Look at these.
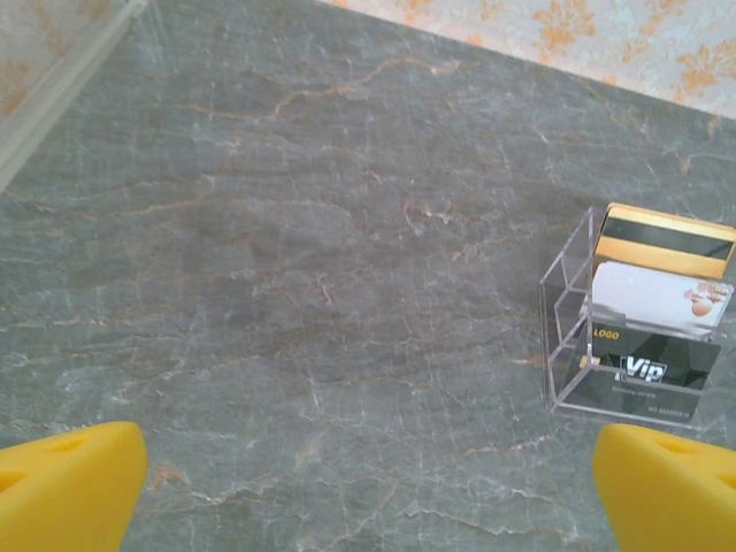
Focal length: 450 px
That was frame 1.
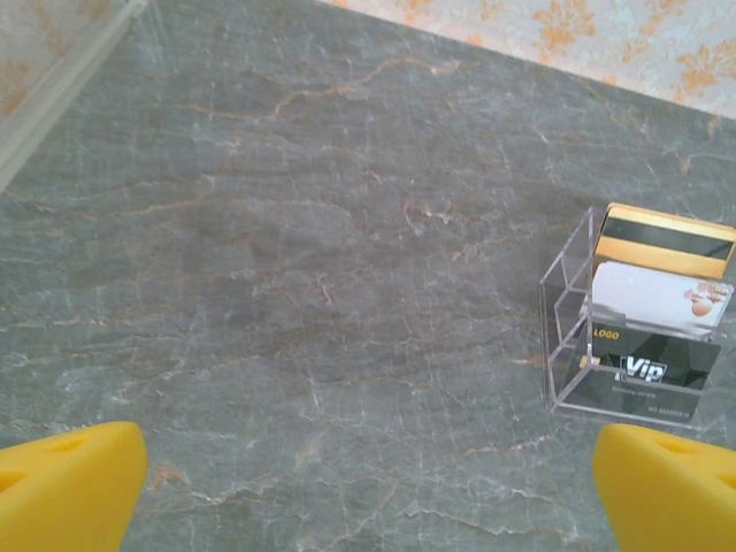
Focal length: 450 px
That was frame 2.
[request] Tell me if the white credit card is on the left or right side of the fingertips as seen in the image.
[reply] Right.
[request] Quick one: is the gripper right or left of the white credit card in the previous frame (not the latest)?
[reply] Left.
